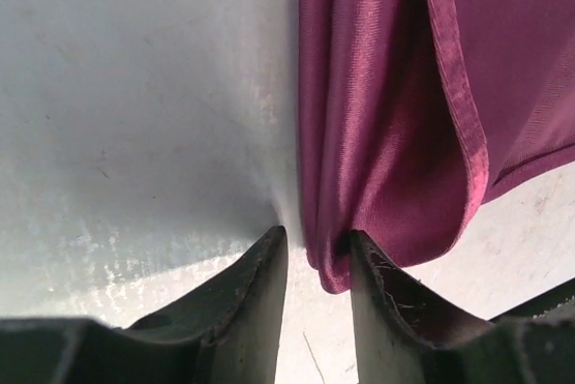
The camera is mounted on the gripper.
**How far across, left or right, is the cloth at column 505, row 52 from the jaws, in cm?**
About 6.7cm right.

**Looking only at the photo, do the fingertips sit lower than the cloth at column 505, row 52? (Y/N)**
Y.

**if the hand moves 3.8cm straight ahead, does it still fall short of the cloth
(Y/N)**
Y.

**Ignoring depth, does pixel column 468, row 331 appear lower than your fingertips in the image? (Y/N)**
Y.

